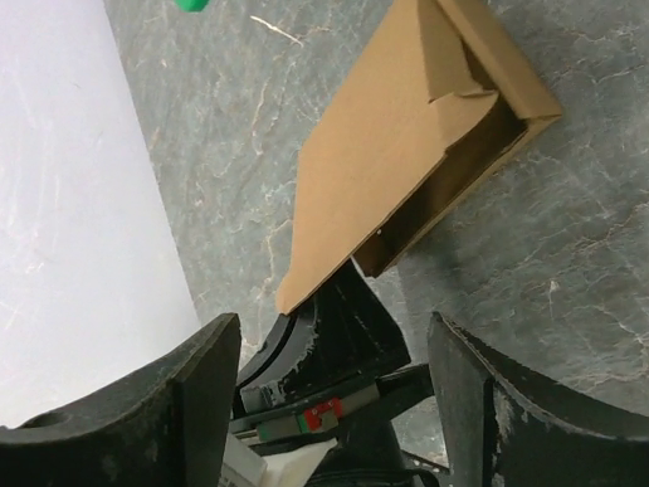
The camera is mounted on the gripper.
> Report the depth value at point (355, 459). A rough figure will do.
20 cm.
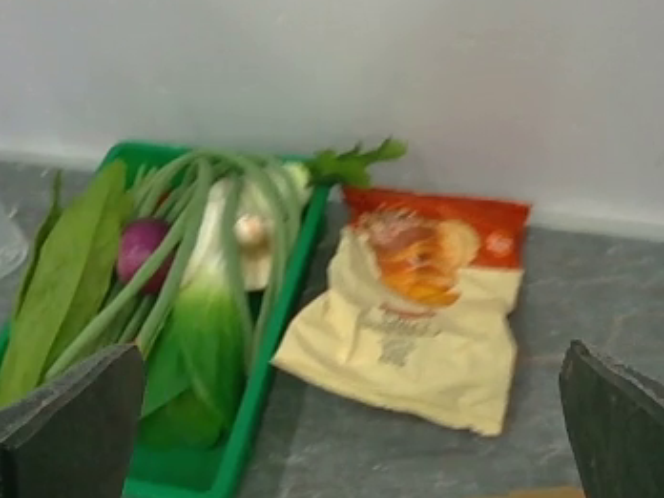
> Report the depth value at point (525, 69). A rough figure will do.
67 cm.
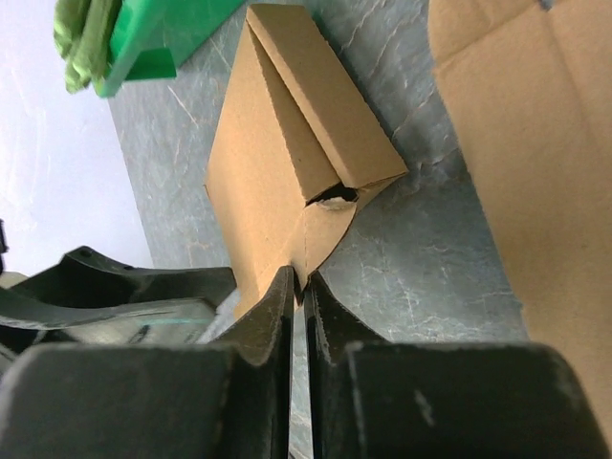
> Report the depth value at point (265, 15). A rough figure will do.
14 cm.
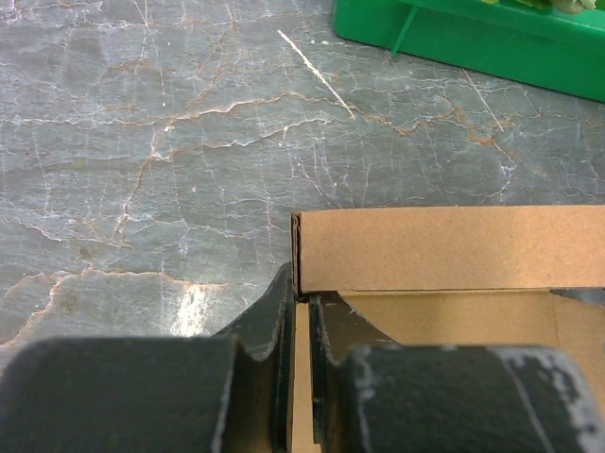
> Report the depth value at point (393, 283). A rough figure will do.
11 cm.
